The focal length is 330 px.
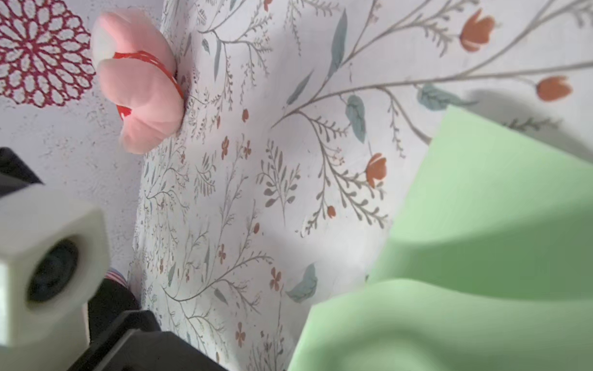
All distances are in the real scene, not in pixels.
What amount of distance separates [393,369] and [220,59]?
0.935 feet

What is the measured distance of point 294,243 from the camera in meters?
0.168

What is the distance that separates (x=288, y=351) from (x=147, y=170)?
0.473 meters

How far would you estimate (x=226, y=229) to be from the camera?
25.0cm

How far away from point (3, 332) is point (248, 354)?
127mm

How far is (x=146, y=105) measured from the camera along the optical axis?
14.41 inches

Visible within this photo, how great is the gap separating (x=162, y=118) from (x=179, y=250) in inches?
5.23

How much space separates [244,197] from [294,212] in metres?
0.066

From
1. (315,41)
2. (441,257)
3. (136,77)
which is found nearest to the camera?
(441,257)

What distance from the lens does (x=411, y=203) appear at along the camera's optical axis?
104mm

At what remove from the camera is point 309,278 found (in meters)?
0.153

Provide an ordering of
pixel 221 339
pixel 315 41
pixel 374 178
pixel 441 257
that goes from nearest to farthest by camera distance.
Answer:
pixel 441 257 → pixel 374 178 → pixel 315 41 → pixel 221 339

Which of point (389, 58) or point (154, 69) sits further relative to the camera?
point (154, 69)

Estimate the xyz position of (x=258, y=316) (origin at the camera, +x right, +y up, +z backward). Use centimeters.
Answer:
(-2.1, -7.2, -19.1)

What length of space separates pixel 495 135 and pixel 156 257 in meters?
0.437

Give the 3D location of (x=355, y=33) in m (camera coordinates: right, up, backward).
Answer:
(0.027, 0.063, -0.148)

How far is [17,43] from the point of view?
1.942 feet

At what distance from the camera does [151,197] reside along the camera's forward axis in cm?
50.9

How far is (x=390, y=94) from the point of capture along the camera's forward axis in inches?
4.90

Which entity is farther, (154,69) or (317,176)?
(154,69)

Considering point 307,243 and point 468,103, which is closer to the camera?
point 468,103

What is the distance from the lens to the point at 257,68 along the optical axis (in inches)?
9.44

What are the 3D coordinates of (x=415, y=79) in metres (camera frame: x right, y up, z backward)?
(0.043, 0.035, -0.115)
